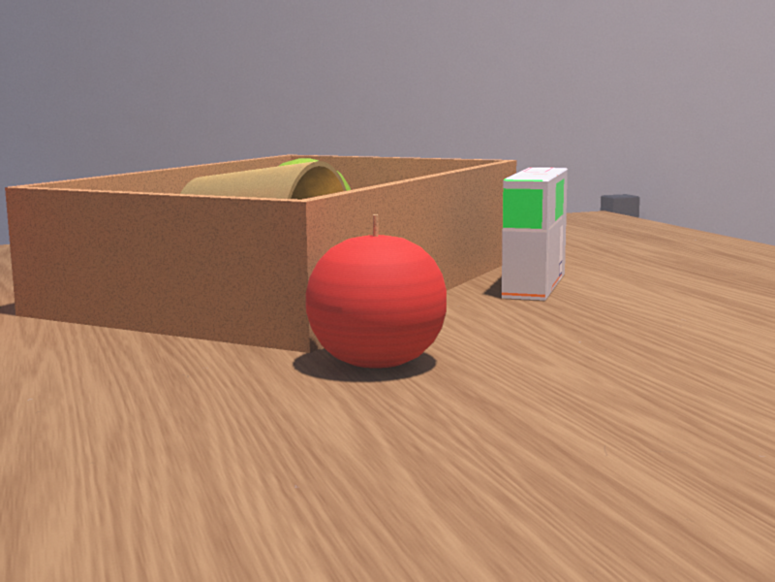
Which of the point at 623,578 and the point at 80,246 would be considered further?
the point at 80,246

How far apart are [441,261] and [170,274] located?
0.599 ft

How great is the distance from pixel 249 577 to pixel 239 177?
381 millimetres

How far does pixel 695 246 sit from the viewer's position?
31.75 inches

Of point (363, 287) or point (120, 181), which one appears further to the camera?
point (120, 181)

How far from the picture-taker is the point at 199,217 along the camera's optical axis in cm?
50.7

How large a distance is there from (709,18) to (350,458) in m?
3.299

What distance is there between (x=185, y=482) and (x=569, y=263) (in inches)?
18.14

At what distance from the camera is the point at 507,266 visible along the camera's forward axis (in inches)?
23.94

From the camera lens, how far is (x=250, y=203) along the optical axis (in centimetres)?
49.2

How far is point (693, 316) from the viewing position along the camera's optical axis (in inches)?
22.12

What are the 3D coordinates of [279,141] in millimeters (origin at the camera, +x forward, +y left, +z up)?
(4350, 473, 655)

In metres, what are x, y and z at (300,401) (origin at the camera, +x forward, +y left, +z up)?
(0.416, 0.036, -0.046)

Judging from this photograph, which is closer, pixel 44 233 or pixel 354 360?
pixel 354 360

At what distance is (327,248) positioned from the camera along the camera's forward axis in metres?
0.499

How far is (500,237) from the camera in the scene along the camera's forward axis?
721 millimetres

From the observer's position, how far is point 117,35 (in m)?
4.753
